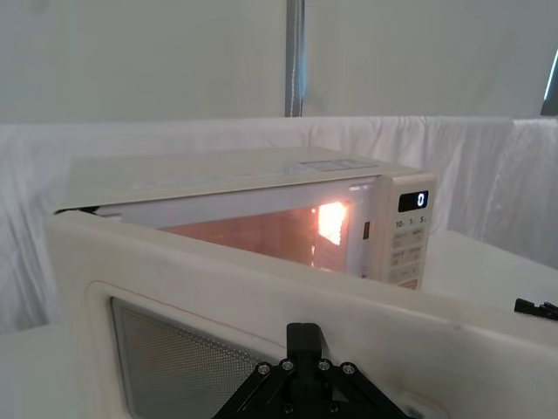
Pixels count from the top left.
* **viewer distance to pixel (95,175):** 39.5 centimeters.
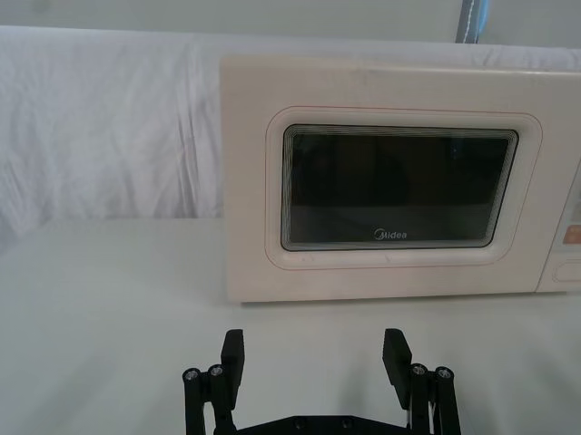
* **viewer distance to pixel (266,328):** 37.0 centimeters.
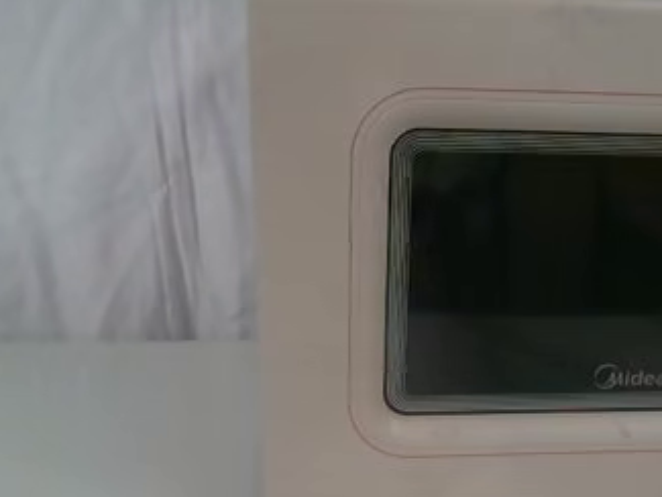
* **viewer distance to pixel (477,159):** 32.5 centimeters.
